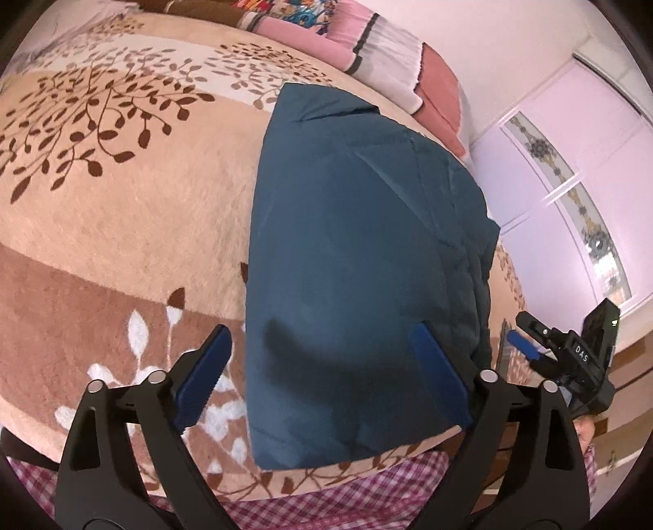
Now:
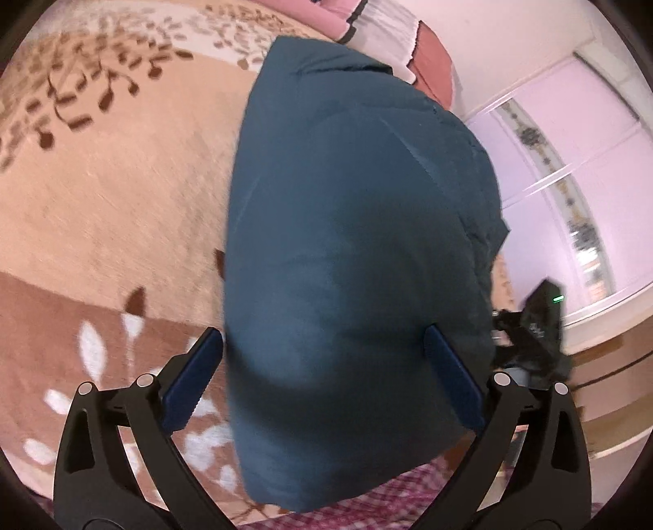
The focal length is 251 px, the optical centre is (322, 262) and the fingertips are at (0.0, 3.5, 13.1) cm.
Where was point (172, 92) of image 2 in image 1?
[199, 132]
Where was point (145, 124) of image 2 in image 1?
[179, 160]
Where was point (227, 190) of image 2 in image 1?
[249, 216]
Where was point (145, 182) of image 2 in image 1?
[183, 208]
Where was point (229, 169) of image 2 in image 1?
[250, 199]
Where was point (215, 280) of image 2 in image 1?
[240, 285]
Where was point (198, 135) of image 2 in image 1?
[223, 171]
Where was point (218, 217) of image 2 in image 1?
[242, 237]
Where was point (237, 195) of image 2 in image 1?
[256, 219]
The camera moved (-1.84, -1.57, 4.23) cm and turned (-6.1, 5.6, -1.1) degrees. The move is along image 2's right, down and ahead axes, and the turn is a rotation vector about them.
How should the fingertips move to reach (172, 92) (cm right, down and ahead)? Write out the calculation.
In image 1: (199, 132)
Lens distortion: too large to triangulate
Depth by eye ≈ 17.1 cm
Right of the camera ≈ -14.9 cm
Down from the camera ≈ -17.0 cm
Offset = (right, down, depth) - fingertips = (-14.9, -17.0, 17.1) - (0.0, 3.5, 13.1) = (-14.9, -20.5, 4.0) cm
Would closing now pinch that exact spot? no
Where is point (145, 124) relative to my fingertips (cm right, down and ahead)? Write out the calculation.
In image 1: (179, 160)
Lens distortion: too large to triangulate
Depth by eye ≈ 14.6 cm
Right of the camera ≈ -14.8 cm
Down from the camera ≈ -11.6 cm
Offset = (right, down, depth) - fingertips = (-14.8, -11.6, 14.6) - (0.0, 3.5, 13.1) = (-14.8, -15.1, 1.5) cm
Would closing now pinch that exact spot? no
